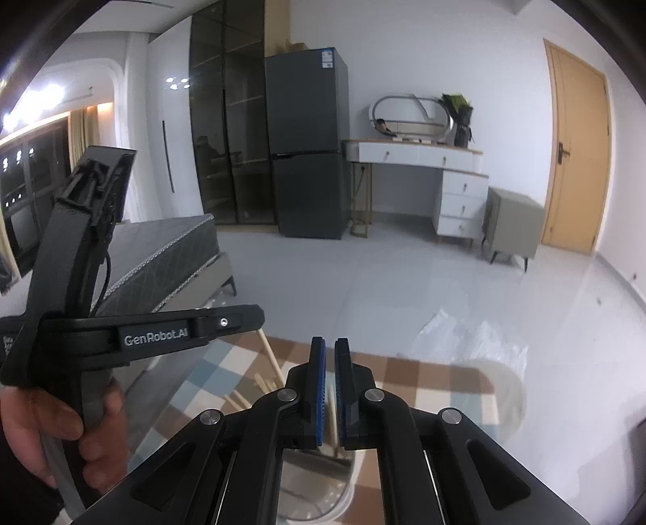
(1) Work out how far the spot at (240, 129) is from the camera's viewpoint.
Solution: 1.57 m
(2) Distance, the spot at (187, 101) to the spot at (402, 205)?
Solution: 2.17 m
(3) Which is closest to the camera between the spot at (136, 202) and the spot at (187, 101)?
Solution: The spot at (187, 101)
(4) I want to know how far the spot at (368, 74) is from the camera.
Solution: 1.47 m
